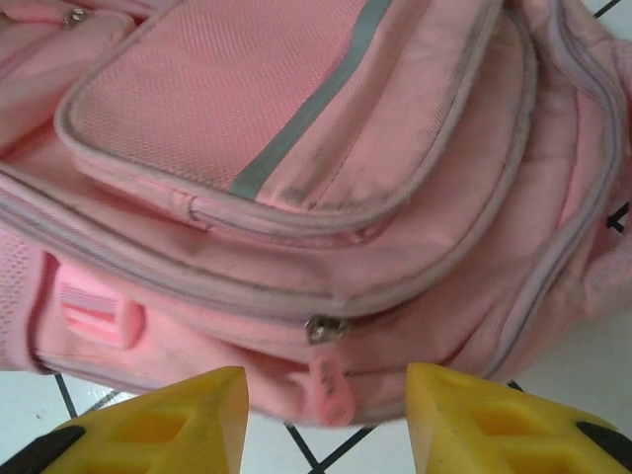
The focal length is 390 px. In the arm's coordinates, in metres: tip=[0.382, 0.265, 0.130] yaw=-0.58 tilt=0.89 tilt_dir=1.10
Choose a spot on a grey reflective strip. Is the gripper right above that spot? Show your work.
Grey reflective strip: pixel (296, 128)
Spot straight below the gripper: (336, 391)
Gap right in the picture ≈ -0.010 m
Gap up in the picture ≈ 0.086 m
Picture right, in the arm's axes = (cos(yaw), sin(yaw)) = (cos(-0.58), sin(-0.58)) = (0.836, -0.548)
Picture up, in the arm's axes = (-sin(yaw), cos(yaw)) = (0.548, 0.836)
Move = gap right · picture right + gap up · picture up = -0.010 · (0.836, -0.548) + 0.086 · (0.548, 0.836) = (0.039, 0.077) m
Goal = tip + move = (0.382, 0.265) + (0.039, 0.077) = (0.421, 0.342) m
Distance to move = √(0.039² + 0.077²) = 0.086 m
Lined up (within 0.02 m)? 0.086 ≥ 0.02, so no
